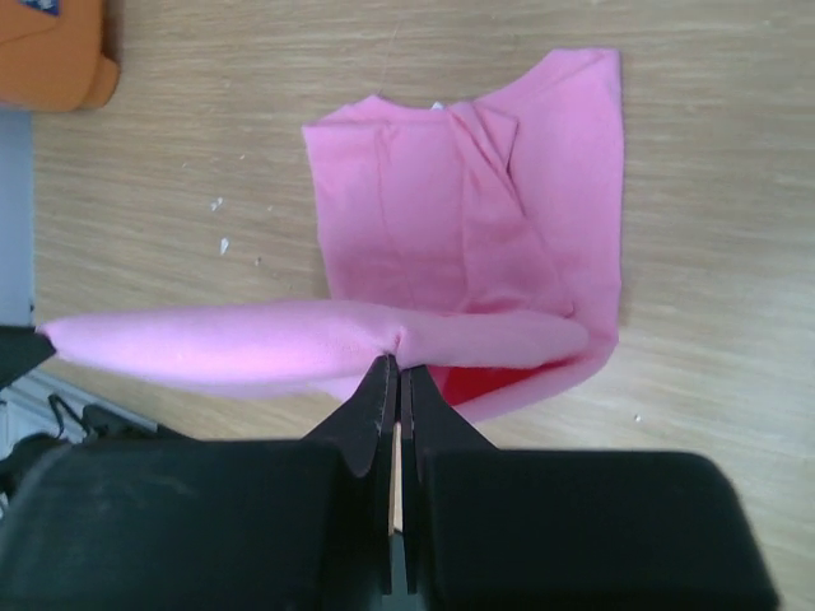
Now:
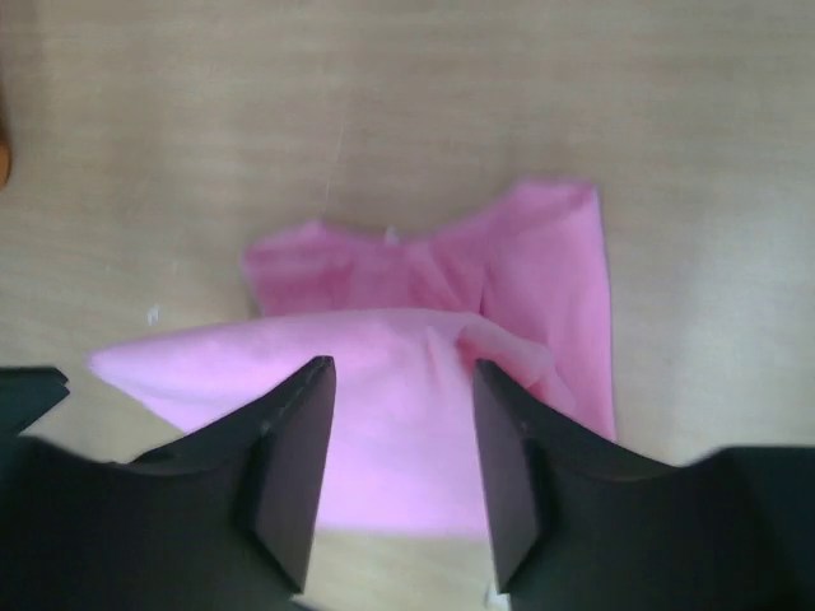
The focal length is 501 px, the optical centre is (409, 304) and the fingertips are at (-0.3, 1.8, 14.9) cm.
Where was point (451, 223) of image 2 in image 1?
[489, 88]
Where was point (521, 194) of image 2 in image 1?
[552, 56]
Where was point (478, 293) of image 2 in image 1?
[507, 146]
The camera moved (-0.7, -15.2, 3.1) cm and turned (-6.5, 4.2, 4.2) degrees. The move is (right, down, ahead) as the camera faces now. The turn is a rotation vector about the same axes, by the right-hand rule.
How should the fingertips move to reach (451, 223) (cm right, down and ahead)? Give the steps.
Match in image 1: (489, 88)
Lens distortion: small
Without the rotation = (489, 88) rotated by (6.5, -4.2, -4.2) degrees = (436, 15)
Disparity in y = 15 − 223 = -208 px
Pixels from centre = 15 − 304 = -289 px
Depth = (focal length × move down − pixels from centre × move ahead) ÷ disparity = (501 × (-15.2) − (-289) × 3.1) ÷ (-208) = (-7615.2 − (-895.9)) ÷ (-208) = -6719.3 ÷ (-208) = 32.3 cm
Right of the camera = (x − centre x) × depth ÷ focal length = (451 − 409) × 32.3 ÷ 501 = 2.7 cm
Down from the camera = (y − centre y) × depth ÷ focal length = (223 − 304) × 32.3 ÷ 501 = -5.2 cm
Offset = (right, down, depth) − fingertips = (2.7, -5.2, 32.3) − (-0.3, 1.8, 14.9) = (3.0, -7.0, 17.4) cm
Between the fingers? no
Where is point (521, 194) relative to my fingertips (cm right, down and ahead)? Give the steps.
Match in image 1: (552, 56)
Lens distortion: small
Without the rotation = (552, 56) rotated by (6.5, -4.2, -4.2) degrees = (500, -23)
Disparity in y = -23 − 194 = -217 px
Pixels from centre = -23 − 304 = -327 px
Depth = (focal length × move down − pixels from centre × move ahead) ÷ disparity = (501 × (-15.2) − (-327) × 3.1) ÷ (-217) = (-7615.2 − (-1013.7)) ÷ (-217) = -6601.5 ÷ (-217) = 30.4 cm
Right of the camera = (x − centre x) × depth ÷ focal length = (521 − 409) × 30.4 ÷ 501 = 6.8 cm
Down from the camera = (y − centre y) × depth ÷ focal length = (194 − 304) × 30.4 ÷ 501 = -6.7 cm
Offset = (right, down, depth) − fingertips = (6.8, -6.7, 30.4) − (-0.3, 1.8, 14.9) = (7.1, -8.5, 15.5) cm
Between the fingers? no
